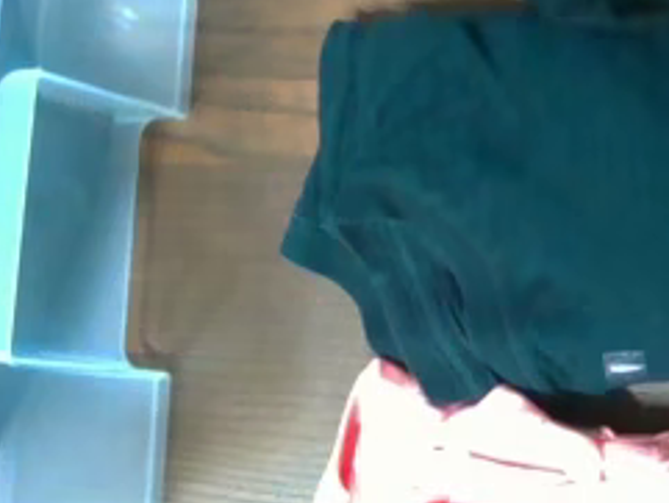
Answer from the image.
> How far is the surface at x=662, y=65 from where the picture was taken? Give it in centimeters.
26.9 cm.
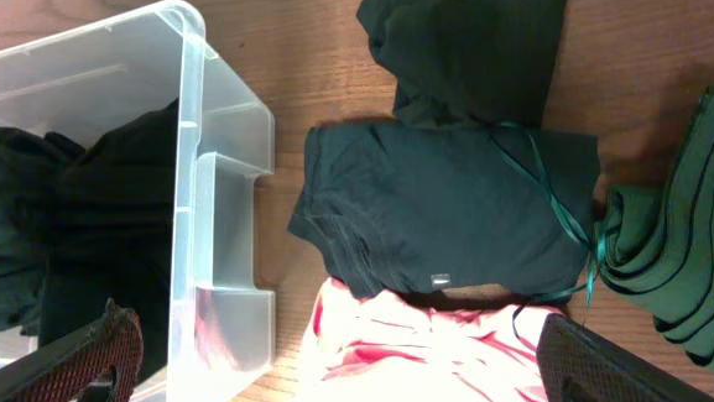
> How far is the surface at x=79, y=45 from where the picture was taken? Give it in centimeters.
25.4 cm.
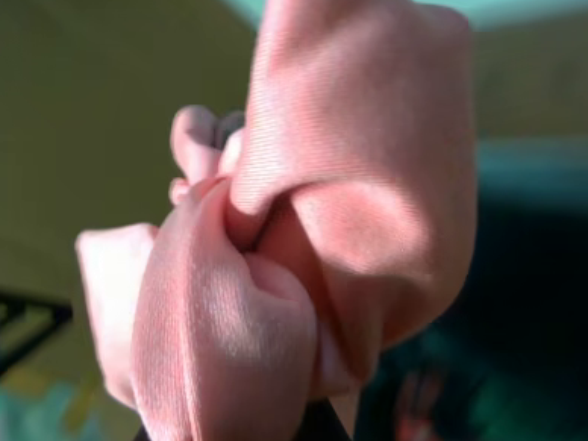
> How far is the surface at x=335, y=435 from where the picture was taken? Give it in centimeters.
6.3 cm.
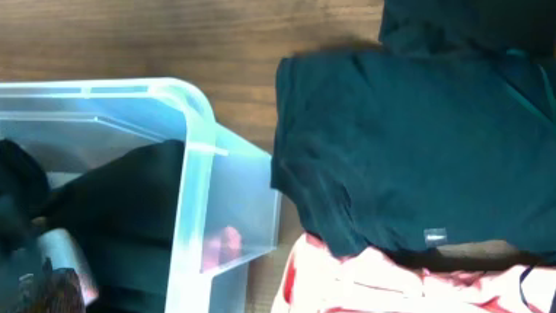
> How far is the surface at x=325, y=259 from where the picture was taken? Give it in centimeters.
29.2 cm.
